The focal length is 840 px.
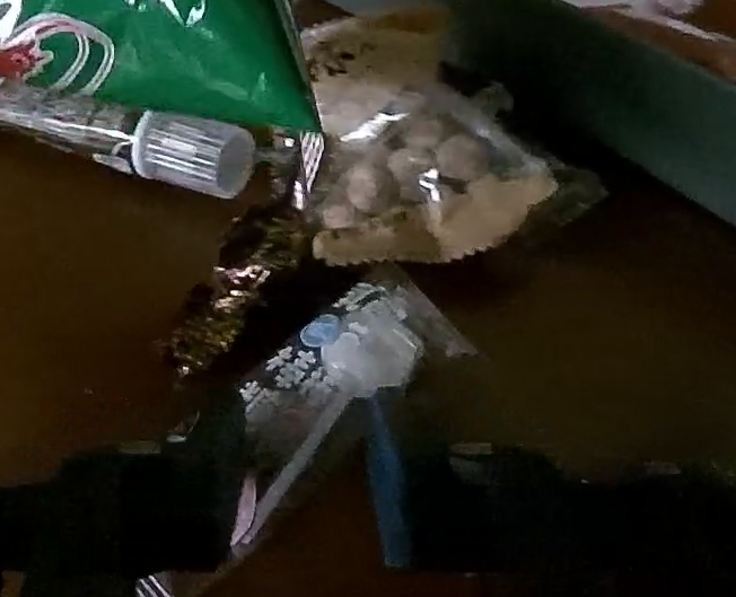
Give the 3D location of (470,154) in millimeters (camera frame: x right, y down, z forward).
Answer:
(23, -32, 187)

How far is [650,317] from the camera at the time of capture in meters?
0.19

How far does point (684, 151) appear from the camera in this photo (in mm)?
209

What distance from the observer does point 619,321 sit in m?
0.19

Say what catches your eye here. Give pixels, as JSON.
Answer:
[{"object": "dark foil wrapper", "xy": [238, 298]}, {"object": "tube-shaped packet", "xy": [112, 129]}]

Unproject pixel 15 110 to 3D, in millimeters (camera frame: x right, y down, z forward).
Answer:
(-96, -50, 210)

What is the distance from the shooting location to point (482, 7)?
23.4 cm

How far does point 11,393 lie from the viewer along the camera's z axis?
6.21 inches

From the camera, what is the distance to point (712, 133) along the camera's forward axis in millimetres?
200

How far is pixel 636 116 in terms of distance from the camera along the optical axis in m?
0.22

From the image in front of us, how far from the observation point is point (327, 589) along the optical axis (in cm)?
13.8
